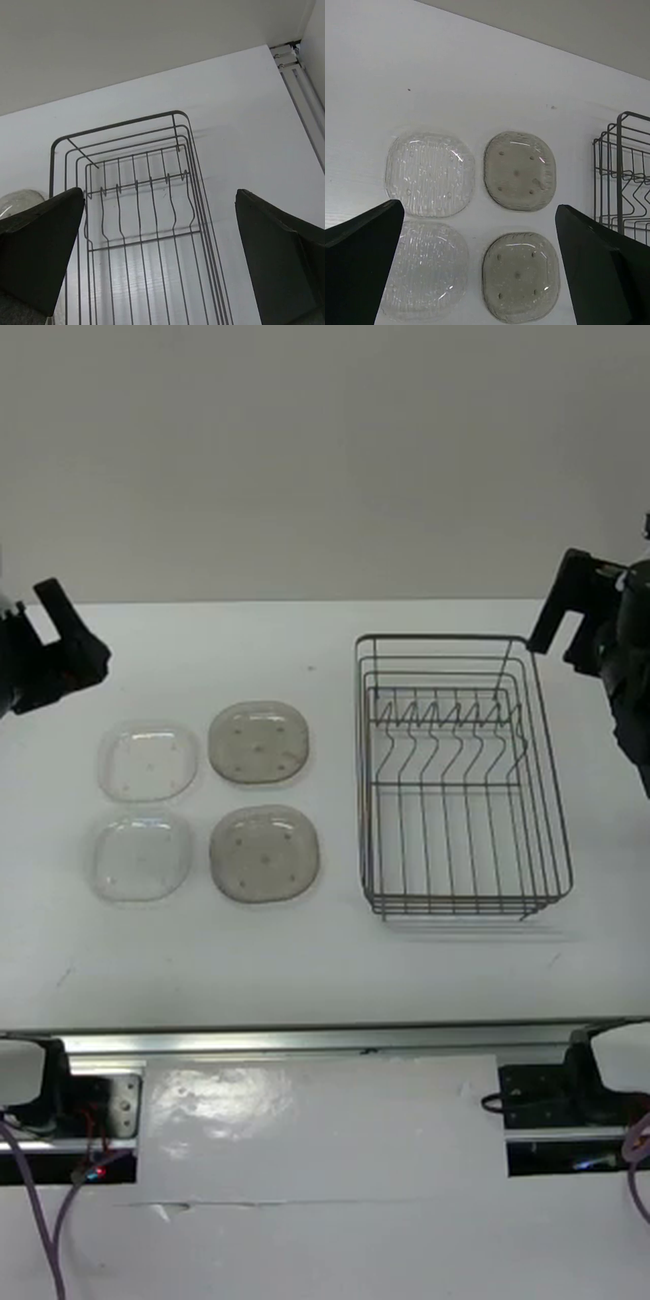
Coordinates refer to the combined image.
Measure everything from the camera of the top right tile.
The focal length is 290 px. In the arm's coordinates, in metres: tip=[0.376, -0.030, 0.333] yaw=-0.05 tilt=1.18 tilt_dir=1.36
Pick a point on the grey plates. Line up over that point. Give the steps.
Grey plates: pixel (520, 171)
Spot straight below the gripper: (411, 236)
Error right in the image ≈ 0.185 m
Error up in the image ≈ 0.123 m
Image right, in the arm's axes = (cos(yaw), sin(yaw)) = (cos(-0.05), sin(-0.05)) = (0.999, -0.050)
Image up, in the arm's axes = (-sin(yaw), cos(yaw)) = (0.050, 0.999)
Move = error right × image right + error up × image up = 0.185 × (0.999, -0.050) + 0.123 × (0.050, 0.999) = (0.191, 0.114) m
Target = tip + move = (0.376, -0.030) + (0.191, 0.114) = (0.567, 0.084) m
Length of the move = √(0.191² + 0.114²) = 0.222 m
Lined up before the move (within 0.02 m)? 0.222 ≥ 0.02, so no
